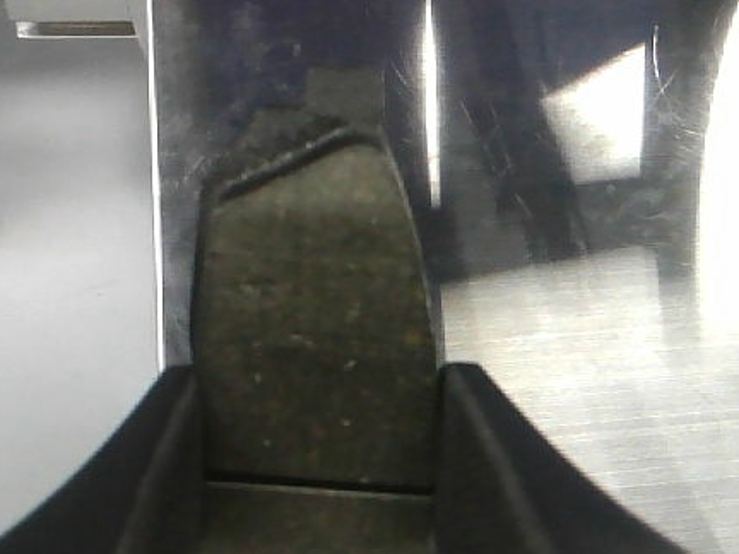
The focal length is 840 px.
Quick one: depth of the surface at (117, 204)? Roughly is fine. ~1.20 meters
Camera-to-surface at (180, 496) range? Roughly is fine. ~0.10 meters
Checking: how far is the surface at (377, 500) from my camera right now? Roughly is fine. ~0.12 meters
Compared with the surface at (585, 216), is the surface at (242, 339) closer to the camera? Yes
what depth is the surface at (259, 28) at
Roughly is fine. ~0.31 meters
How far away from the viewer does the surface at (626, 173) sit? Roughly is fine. ~0.31 meters
